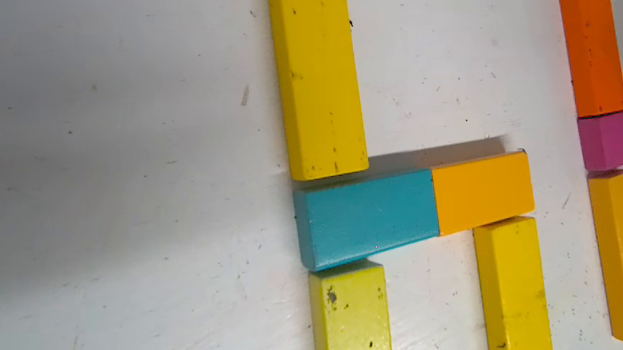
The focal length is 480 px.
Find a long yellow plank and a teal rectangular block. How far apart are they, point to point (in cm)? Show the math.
Long yellow plank: pixel (507, 243), depth ≈ 23.4 cm
Teal rectangular block: pixel (367, 216), depth ≈ 19.7 cm
Difference in the image plane ≈ 6.9 cm
Depth difference = 23.4 - 19.7 = 3.7 cm
Straight-line distance = sqrt(difference in the image plane^2 + depth difference^2) = sqrt(6.9^2 + 3.7^2) = 7.8 cm
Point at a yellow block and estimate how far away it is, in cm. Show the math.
Pixel: (310, 19)
Edges: (276, 61), (353, 51)
Size in pixels = sqrt((353 - 276)^2 + (61 - 51)^2) = 78 px
Actual size ≈ 3.1 cm
Distance from the camera = focal length * actual size / size in pixels = 480 * 3.1 / 78 = 19.1 cm
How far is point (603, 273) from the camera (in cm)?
28.6
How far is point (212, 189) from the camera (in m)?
0.182
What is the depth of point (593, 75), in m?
0.278
